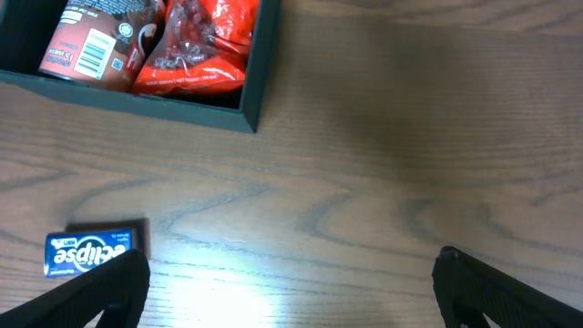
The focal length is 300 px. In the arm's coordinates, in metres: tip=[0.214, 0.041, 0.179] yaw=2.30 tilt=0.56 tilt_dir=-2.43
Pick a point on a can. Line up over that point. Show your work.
Can: pixel (102, 42)
Going straight down, the gripper lands at: (287, 224)
Error right in the image: about -0.150 m
Error up in the image: about 0.149 m
Image right, in the arm's axes = (cos(yaw), sin(yaw)) = (cos(2.30), sin(2.30)) = (-0.666, 0.746)
Image up, in the arm's axes = (-sin(yaw), cos(yaw)) = (-0.746, -0.666)
Move = error right * image right + error up * image up = -0.150 * (-0.666, 0.746) + 0.149 * (-0.746, -0.666) = (-0.011, -0.211) m
Target = tip + move = (0.214, 0.041) + (-0.011, -0.211) = (0.203, -0.170) m
Distance to move = sqrt((-0.011)^2 + (-0.211)^2) = 0.211 m
Lined up before the move (within 0.02 m)? 0.211 >= 0.02, so no
